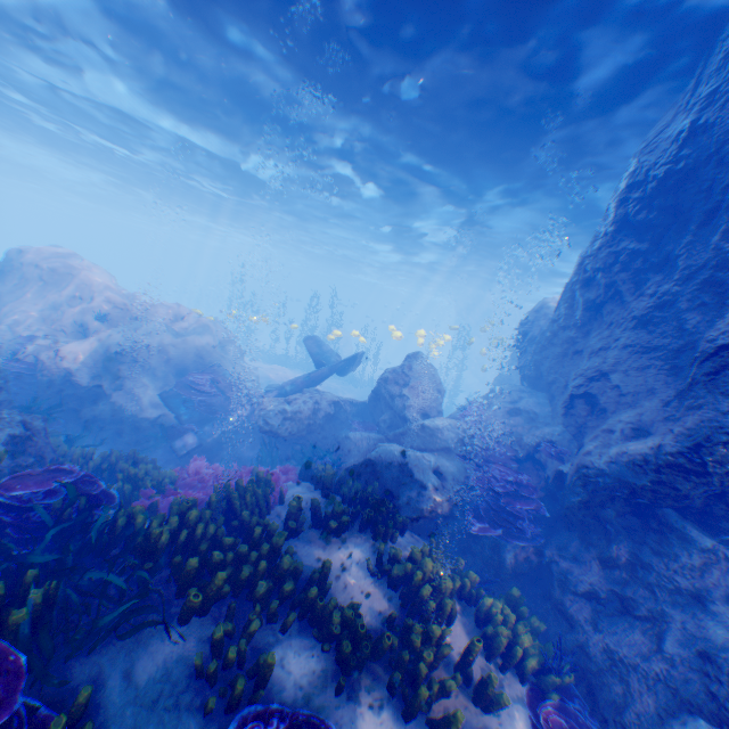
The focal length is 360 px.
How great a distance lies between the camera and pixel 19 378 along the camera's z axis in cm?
1243

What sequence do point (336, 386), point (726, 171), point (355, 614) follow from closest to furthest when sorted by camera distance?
point (355, 614) < point (726, 171) < point (336, 386)

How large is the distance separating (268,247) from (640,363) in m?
51.3

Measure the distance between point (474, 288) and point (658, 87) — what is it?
35418 millimetres

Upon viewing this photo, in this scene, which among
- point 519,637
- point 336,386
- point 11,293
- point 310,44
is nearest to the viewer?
point 519,637

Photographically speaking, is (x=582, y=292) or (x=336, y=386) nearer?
(x=582, y=292)

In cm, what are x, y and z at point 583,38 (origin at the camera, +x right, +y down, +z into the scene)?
(469, -698, 779)

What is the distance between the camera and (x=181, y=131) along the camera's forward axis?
18203mm

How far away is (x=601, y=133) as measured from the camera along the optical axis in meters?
10.7

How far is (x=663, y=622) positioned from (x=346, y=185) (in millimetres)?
20599

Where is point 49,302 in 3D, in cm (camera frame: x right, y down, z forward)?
(-1349, -266, 1561)

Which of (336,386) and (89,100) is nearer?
(89,100)

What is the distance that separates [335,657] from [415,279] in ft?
151

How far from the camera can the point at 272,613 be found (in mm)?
4875

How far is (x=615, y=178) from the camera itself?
503 inches

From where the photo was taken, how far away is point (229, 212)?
114 ft

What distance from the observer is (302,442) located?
13.6 metres

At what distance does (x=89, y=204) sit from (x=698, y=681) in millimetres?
72038

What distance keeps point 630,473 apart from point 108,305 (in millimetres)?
19078

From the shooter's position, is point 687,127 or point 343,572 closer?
point 343,572

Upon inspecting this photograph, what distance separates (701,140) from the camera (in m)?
7.07

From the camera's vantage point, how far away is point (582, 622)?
253 inches

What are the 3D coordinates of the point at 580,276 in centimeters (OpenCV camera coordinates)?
(628, -257, 1061)
